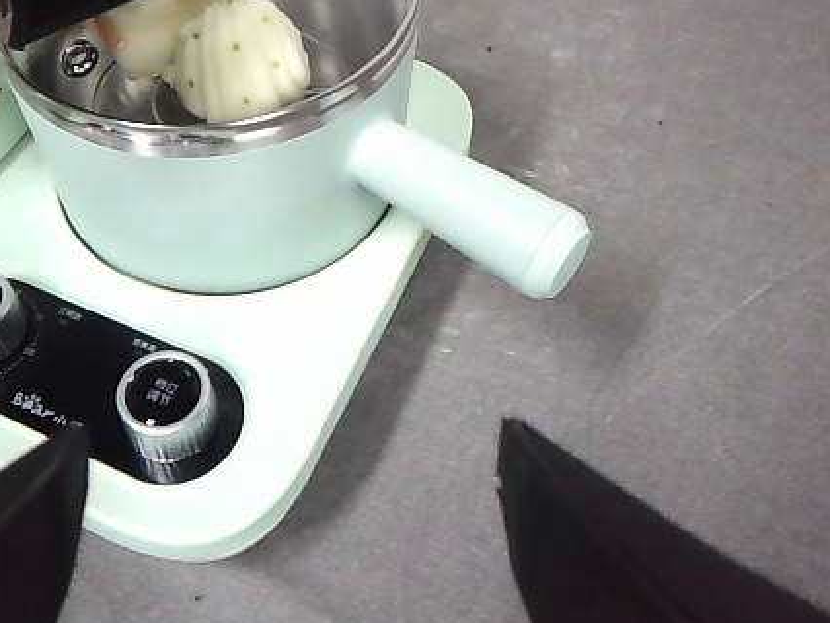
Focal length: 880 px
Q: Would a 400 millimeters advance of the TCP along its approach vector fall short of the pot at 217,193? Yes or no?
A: no
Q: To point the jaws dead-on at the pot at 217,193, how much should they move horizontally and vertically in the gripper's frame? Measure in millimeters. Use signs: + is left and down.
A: (+25, +21)
